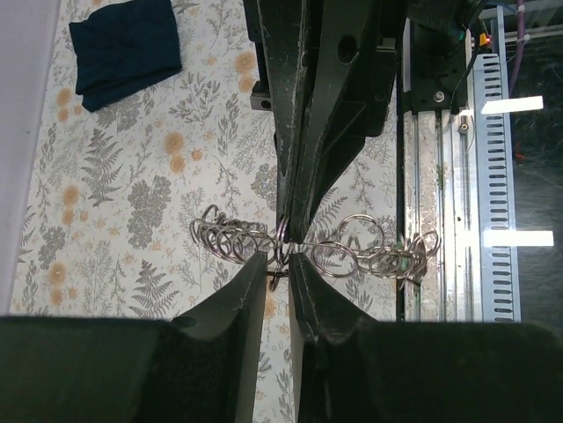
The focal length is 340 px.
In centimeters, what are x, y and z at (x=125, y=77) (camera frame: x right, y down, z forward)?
(-29.0, -25.3, 62.3)

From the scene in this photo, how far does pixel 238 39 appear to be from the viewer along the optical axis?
1.915ft

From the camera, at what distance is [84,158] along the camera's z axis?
64.9 centimetres

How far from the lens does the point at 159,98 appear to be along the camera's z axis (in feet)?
2.018

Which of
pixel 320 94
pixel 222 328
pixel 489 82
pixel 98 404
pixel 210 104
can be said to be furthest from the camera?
pixel 210 104

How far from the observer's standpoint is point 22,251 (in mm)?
661

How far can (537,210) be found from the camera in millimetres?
409

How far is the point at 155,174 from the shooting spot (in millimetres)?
591

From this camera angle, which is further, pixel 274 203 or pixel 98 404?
pixel 274 203

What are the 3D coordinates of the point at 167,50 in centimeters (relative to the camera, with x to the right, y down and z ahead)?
(-20.5, -29.3, 60.1)

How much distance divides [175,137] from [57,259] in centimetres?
31.9

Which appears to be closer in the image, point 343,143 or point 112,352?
point 112,352

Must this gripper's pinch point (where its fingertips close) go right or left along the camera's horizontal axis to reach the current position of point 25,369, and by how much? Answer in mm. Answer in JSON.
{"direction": "left", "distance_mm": 20}

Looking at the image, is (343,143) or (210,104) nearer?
(343,143)

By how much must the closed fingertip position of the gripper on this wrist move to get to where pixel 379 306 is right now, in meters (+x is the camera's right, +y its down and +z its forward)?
(0.130, 0.099, 0.298)

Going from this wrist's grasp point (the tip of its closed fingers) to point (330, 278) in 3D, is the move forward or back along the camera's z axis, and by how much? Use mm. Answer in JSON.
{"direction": "forward", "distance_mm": 324}

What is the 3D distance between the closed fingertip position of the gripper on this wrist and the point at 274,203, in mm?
369

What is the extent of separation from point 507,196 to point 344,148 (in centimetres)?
34.3

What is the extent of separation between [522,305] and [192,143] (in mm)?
524

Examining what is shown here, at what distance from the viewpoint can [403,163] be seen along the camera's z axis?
0.470 meters

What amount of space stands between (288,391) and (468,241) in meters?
0.308

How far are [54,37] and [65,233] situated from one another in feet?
1.459

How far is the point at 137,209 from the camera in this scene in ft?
1.939

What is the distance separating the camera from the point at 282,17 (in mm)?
134

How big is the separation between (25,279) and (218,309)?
2.439 feet

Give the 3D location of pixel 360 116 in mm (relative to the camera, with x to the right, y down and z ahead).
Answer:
(40, -52, 179)

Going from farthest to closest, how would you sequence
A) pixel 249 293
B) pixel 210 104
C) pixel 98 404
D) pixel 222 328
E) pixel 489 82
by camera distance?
pixel 210 104 > pixel 489 82 > pixel 249 293 > pixel 222 328 > pixel 98 404
